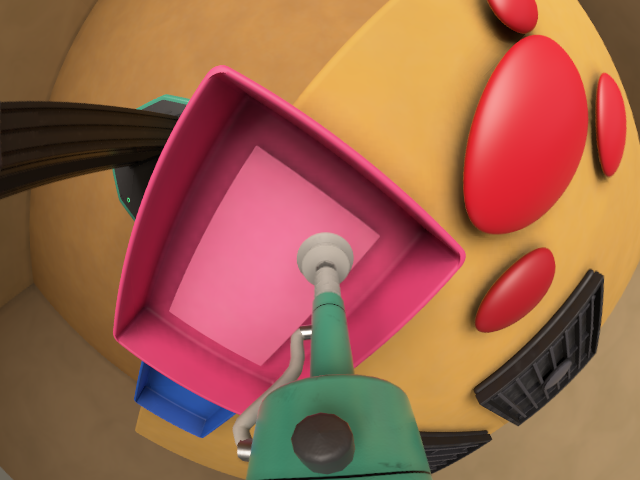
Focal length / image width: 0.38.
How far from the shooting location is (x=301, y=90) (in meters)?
0.88

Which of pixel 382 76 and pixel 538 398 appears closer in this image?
pixel 382 76

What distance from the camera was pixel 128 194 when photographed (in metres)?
0.76

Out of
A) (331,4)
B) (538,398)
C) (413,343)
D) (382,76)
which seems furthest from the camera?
(331,4)

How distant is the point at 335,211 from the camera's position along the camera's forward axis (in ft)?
0.80

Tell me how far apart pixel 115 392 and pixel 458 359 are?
8.665 ft

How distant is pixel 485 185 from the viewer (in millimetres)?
209

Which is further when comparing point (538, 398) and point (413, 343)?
point (538, 398)

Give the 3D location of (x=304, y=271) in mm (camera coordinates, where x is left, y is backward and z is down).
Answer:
(11, -177, 23)

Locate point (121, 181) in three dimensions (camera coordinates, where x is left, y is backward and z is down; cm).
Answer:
(81.6, -74.2, -24.0)

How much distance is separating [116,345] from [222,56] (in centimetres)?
226.2

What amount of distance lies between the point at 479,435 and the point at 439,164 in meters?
0.87

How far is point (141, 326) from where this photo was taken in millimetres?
272

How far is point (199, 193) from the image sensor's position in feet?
0.81

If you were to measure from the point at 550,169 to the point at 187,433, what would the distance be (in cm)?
99.7

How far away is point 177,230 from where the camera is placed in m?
0.26

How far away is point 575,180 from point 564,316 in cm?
28.5

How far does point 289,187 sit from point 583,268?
62.5 cm

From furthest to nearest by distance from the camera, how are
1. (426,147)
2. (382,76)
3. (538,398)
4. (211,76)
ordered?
(538,398)
(426,147)
(382,76)
(211,76)

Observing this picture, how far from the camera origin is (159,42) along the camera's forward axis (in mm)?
732

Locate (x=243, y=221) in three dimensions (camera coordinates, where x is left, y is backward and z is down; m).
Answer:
(0.081, -0.247, -0.020)

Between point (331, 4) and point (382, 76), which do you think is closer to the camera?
point (382, 76)

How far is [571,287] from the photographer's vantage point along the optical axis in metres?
0.32
